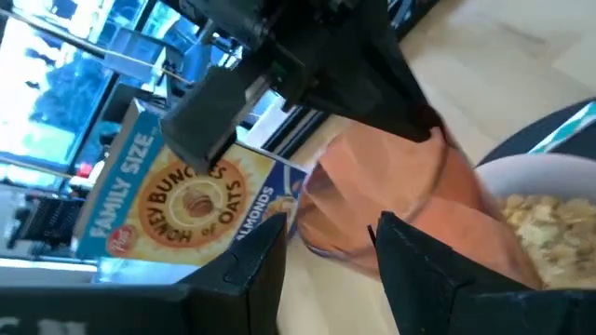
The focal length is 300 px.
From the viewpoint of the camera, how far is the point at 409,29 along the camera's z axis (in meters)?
0.475

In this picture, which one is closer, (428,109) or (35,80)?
(428,109)

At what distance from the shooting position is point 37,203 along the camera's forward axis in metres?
1.716

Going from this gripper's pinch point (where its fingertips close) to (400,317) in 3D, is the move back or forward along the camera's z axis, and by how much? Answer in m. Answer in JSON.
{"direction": "back", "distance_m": 0.027}

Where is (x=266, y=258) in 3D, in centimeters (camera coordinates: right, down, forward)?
(-0.8, 2.1, 7.1)

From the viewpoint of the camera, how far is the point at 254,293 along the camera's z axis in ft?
0.207

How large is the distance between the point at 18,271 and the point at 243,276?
183.28 inches

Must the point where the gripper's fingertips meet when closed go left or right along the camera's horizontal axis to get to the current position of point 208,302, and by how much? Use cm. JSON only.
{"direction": "left", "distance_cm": 2.3}

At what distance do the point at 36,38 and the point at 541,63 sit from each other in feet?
11.653

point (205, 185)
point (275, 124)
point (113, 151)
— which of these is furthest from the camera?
point (275, 124)

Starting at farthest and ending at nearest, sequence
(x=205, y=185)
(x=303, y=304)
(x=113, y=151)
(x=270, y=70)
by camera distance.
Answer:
(x=303, y=304) > (x=205, y=185) > (x=113, y=151) > (x=270, y=70)

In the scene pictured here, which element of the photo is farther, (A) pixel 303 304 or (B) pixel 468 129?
(A) pixel 303 304

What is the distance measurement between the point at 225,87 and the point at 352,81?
0.207 feet

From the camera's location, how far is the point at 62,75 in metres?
2.799

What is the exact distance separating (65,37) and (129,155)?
9.675 ft

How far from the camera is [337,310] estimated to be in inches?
16.92

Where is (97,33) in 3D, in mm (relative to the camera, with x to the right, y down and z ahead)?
(-1786, -1209, 2616)

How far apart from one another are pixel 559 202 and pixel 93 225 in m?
0.478

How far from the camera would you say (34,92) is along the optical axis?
2796 mm

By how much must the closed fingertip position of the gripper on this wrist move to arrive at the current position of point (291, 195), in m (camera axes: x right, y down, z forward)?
(-0.026, 0.022, 0.379)

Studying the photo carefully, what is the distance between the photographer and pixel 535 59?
1.113ft

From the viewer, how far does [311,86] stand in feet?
0.517

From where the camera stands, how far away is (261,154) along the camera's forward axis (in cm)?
42.6

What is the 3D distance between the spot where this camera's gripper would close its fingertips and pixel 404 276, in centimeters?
3.6

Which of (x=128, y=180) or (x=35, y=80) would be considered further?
(x=35, y=80)

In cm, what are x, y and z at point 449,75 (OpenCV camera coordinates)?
(20.3, -12.9, 40.9)

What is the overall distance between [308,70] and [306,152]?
43.1cm
